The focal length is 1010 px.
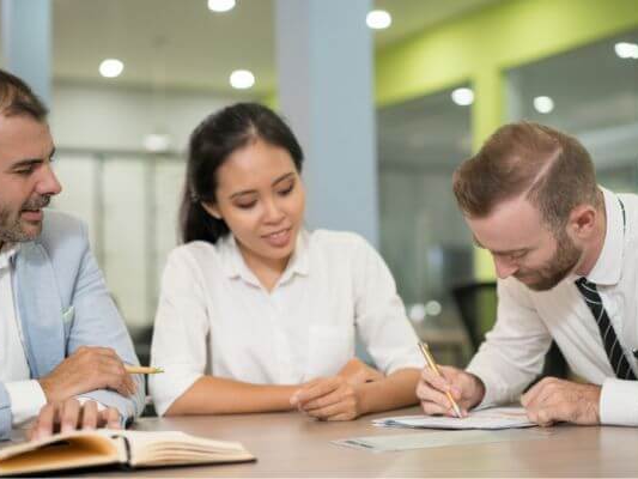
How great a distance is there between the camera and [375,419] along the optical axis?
2.12 m

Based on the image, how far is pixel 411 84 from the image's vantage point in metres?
9.52

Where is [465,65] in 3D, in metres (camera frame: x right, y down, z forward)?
(1.26, -1.50, 8.79)

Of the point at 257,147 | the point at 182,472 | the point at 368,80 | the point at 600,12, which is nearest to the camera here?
the point at 182,472

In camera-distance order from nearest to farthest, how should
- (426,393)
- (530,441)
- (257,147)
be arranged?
1. (530,441)
2. (426,393)
3. (257,147)

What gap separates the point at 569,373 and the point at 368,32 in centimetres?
164

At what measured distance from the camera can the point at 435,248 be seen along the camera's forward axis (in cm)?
948

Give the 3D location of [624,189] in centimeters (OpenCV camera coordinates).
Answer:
(219, -36, 731)

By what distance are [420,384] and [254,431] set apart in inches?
16.8

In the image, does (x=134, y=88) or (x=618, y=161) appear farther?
(x=134, y=88)

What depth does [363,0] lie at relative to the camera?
3217 millimetres

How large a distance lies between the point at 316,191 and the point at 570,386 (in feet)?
4.26

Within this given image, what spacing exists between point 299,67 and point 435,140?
6387 millimetres

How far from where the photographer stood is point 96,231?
956 centimetres

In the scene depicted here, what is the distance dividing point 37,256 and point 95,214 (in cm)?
758

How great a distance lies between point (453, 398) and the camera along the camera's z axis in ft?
6.95

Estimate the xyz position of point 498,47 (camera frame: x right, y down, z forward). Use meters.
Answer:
(1.47, -1.58, 8.35)

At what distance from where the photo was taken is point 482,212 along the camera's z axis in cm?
201

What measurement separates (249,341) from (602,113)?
5.60 metres

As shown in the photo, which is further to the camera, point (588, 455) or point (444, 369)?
point (444, 369)

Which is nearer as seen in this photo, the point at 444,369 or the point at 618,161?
the point at 444,369

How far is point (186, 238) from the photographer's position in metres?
2.83

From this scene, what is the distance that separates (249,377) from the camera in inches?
103
